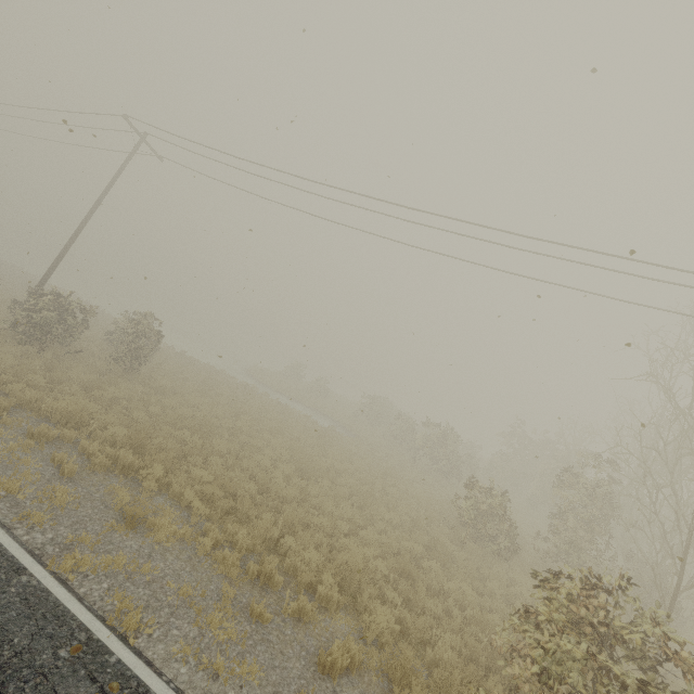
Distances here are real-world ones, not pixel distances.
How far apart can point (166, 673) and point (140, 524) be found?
334 centimetres

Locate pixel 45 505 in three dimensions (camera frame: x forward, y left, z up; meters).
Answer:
(6.70, 5.83, -3.07)

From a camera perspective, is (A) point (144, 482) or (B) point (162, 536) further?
(A) point (144, 482)

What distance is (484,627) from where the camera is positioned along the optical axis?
27.0 feet

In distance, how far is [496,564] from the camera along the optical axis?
1259 cm

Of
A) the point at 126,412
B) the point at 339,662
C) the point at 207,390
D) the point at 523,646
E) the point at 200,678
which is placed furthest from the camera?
the point at 207,390

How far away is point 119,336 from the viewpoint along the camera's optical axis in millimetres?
19953

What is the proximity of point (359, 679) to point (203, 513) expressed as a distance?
4546 millimetres

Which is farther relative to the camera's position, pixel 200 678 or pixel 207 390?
pixel 207 390

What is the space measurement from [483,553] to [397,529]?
3.58 metres

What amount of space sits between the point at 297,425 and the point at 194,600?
13.8 m

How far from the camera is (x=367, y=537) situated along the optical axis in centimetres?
1081

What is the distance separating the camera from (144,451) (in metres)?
10.2

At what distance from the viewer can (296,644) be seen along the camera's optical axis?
5.98 meters

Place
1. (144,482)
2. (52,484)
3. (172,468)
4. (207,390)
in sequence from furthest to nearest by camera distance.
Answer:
1. (207,390)
2. (172,468)
3. (144,482)
4. (52,484)

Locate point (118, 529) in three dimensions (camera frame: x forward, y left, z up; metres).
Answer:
(6.83, 4.49, -3.60)

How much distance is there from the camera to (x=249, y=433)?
15.5 meters

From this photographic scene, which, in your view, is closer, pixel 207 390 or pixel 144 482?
pixel 144 482

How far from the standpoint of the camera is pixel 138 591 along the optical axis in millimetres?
5719

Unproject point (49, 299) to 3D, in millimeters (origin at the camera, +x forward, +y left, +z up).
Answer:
(15453, 13256, 2101)

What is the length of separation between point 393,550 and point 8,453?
10.1 meters
